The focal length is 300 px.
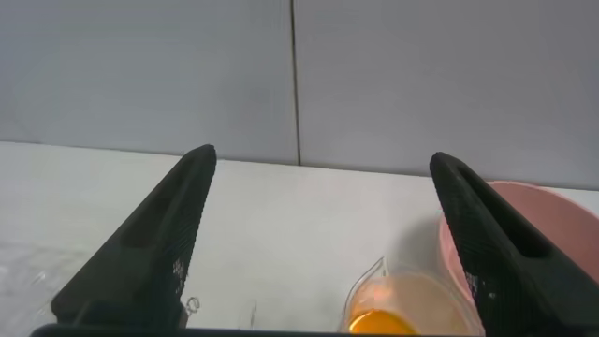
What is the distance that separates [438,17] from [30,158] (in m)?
0.550

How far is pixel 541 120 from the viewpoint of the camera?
303 mm

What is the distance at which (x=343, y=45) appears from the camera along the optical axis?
27.5 cm

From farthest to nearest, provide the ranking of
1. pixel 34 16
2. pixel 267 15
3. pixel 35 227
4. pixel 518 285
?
pixel 35 227 > pixel 34 16 > pixel 267 15 > pixel 518 285

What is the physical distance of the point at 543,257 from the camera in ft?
0.235

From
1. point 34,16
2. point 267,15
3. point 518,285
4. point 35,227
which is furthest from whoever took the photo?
point 35,227

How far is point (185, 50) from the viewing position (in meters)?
0.303

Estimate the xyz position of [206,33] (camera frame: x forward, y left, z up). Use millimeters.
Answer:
(286, 86, 131)

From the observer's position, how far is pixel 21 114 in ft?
1.344

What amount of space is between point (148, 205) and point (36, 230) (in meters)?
0.394

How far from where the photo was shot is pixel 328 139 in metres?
0.366

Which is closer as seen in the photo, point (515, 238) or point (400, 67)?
point (515, 238)

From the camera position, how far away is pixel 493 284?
7.8cm

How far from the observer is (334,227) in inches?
13.69

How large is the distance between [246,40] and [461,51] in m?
0.194

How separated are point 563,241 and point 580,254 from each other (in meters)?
0.015

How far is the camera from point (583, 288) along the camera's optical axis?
0.064m

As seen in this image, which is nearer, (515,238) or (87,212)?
(515,238)

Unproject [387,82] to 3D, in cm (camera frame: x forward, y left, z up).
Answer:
(29.7, -8.8, 8.7)

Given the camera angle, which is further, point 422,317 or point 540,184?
point 540,184

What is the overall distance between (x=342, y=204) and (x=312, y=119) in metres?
0.108

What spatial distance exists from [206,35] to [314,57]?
0.346ft

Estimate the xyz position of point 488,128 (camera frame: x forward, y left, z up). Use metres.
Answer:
(0.321, -0.203, 0.046)
